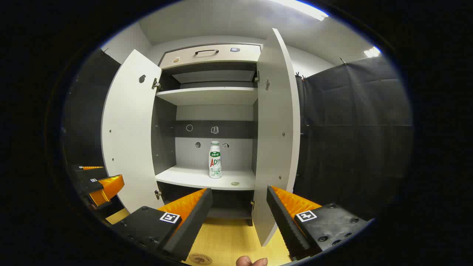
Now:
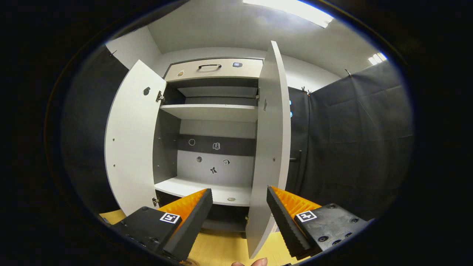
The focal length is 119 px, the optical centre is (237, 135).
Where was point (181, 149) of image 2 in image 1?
[179, 136]
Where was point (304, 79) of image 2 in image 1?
[298, 65]
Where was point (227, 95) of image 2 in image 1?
[223, 80]
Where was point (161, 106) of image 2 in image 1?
[157, 93]
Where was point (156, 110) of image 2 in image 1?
[152, 97]
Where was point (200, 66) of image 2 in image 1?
[196, 52]
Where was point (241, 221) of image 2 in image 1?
[246, 206]
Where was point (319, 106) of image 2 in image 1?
[313, 90]
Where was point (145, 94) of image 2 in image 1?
[140, 81]
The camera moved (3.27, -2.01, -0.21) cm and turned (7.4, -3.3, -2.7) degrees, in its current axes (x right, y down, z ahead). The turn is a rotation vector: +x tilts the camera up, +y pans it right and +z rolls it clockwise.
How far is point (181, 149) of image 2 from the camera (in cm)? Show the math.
Match in image 1: (179, 136)
Lens distortion: small
Corrected for the turn = (179, 136) rotated by (-7.4, 3.3, 2.7) degrees = (187, 149)
Shift in x = 187 - 181 = 6 px, too small to triangulate
Estimated depth ~ 73.7 cm
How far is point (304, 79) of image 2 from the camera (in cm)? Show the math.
Match in image 1: (298, 65)
Lens distortion: too large to triangulate
Estimated depth ~ 122.5 cm
